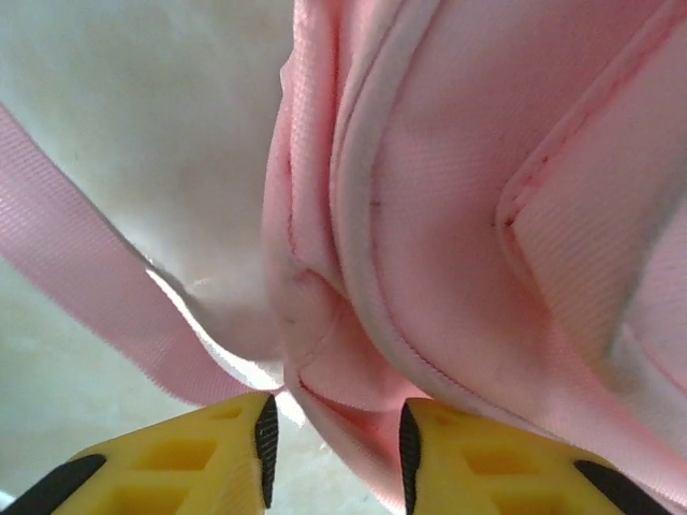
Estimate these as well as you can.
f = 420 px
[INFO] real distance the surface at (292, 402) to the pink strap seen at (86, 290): 0.080 meters
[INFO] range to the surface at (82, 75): 0.106 meters
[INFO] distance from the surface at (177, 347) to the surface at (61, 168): 0.063 meters
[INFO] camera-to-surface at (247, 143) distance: 0.122 meters
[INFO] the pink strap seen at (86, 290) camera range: 0.126 meters
